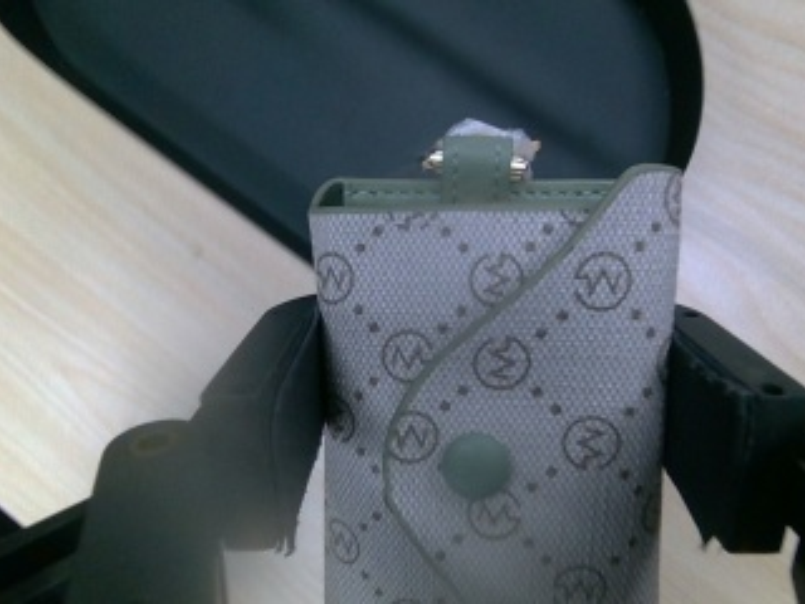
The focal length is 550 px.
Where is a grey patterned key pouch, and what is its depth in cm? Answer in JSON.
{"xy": [499, 278], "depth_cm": 7.3}
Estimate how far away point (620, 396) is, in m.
0.072
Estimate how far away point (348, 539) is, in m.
0.085
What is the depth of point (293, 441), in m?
0.073
